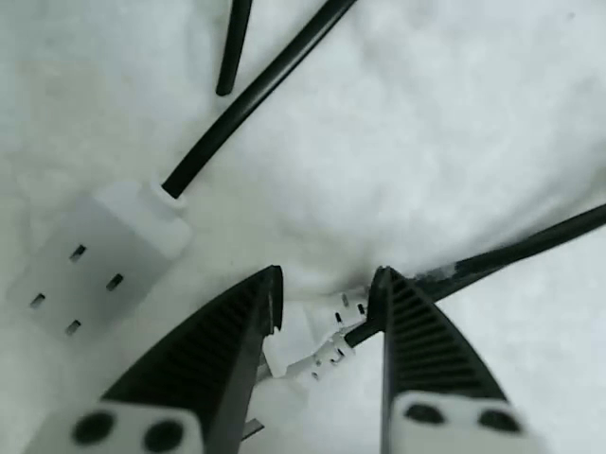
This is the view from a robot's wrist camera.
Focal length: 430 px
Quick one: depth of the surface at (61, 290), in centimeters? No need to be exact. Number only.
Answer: 14
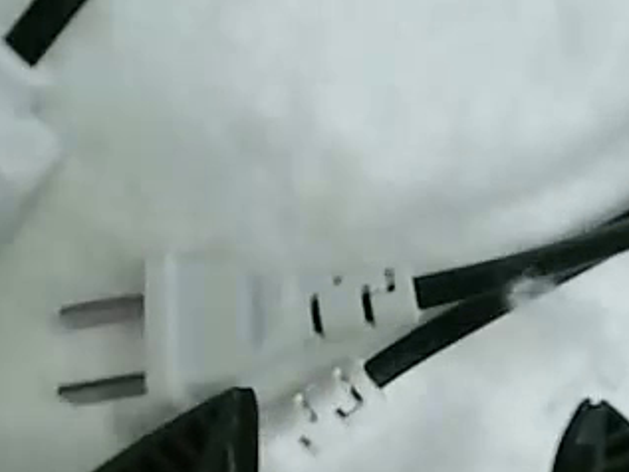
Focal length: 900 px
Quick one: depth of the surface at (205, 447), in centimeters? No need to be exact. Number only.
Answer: 12
